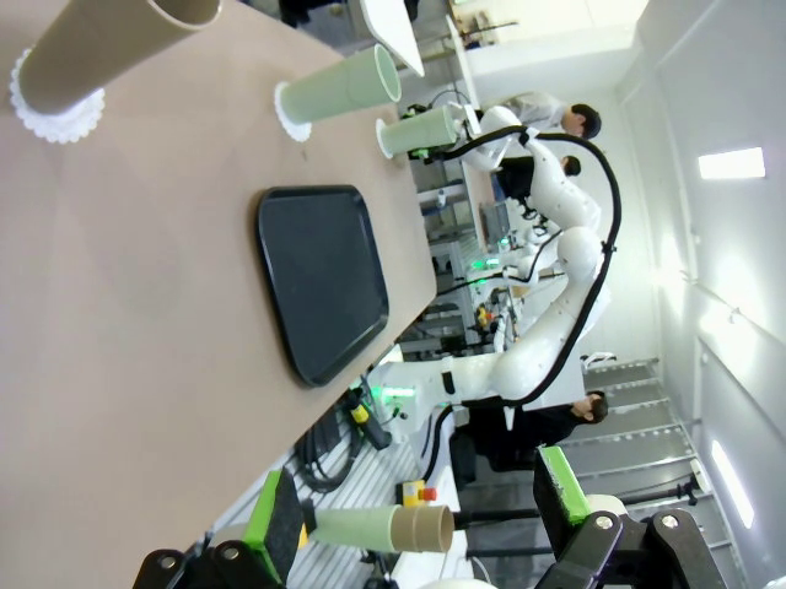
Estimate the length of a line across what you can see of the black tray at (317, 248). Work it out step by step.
Actual size ≈ 26.3 cm
Opposite edges: (303, 187), (346, 365)
Size in pixels = √((346 − 303)² + (365 − 187)²) = 183 px
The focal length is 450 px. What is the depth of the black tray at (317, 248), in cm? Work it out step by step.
Depth = focal length × actual size ÷ size in pixels = 450 × 26.3 ÷ 183 = 64.7 cm
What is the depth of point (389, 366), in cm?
113.8
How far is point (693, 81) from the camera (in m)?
2.594
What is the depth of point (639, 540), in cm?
8.3
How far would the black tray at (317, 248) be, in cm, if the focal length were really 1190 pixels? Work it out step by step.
Depth = focal length × actual size ÷ size in pixels = 1190 × 26.3 ÷ 183 = 171.0 cm
